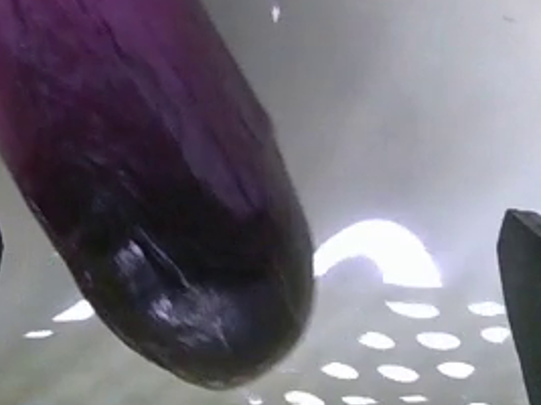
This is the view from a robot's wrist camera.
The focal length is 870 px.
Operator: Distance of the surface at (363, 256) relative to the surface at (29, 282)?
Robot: 73 mm.
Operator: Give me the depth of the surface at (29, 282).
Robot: 187 mm.
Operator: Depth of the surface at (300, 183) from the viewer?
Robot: 189 mm.
